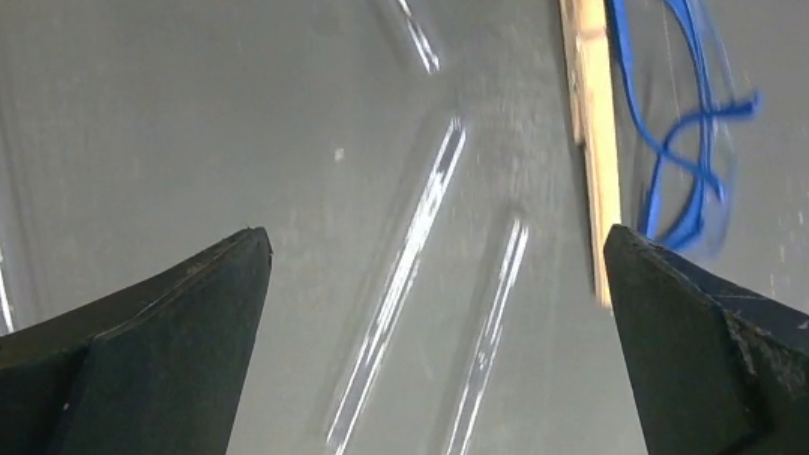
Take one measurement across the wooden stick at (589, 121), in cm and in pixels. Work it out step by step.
Physical size ≈ 2.0 cm
Endpoints: (571, 124), (615, 119)
Apparent size = √((615 − 571)² + (124 − 119)²) = 44 px
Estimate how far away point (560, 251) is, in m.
0.29
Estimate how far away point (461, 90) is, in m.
0.26
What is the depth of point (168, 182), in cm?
24.2
